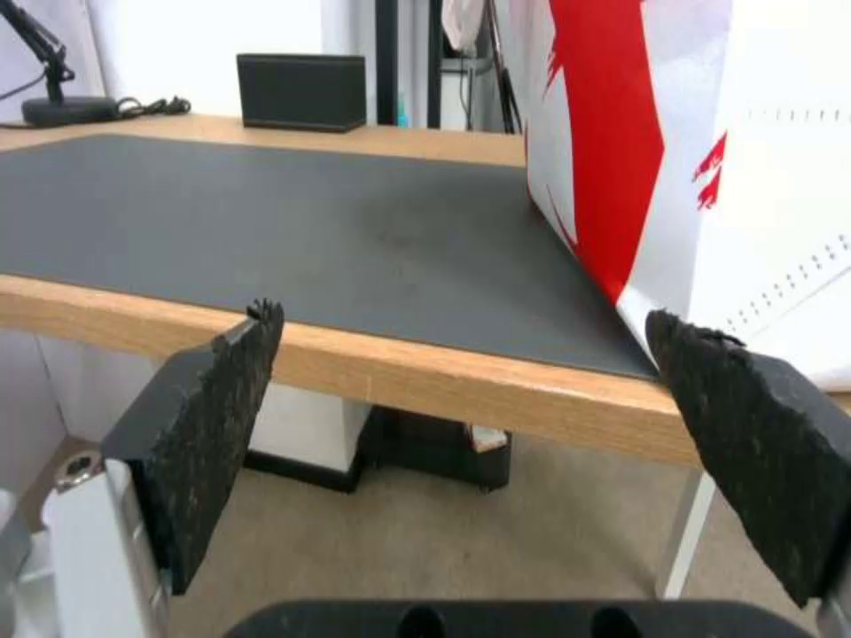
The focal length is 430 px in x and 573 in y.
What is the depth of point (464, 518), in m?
1.225
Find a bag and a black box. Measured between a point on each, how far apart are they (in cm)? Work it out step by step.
Bag: pixel (687, 122), depth ~ 17.0 cm
Black box: pixel (288, 91), depth ~ 75.5 cm
Gap in the image plane ~ 42.4 cm
Depth gap = 75.5 - 17.0 = 58.5 cm
Straight-line distance = sqrt(gap in the image plane**2 + depth gap**2) = sqrt(42.4**2 + 58.5**2) = 72.2 cm
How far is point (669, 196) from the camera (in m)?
0.182
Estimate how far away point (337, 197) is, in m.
0.437
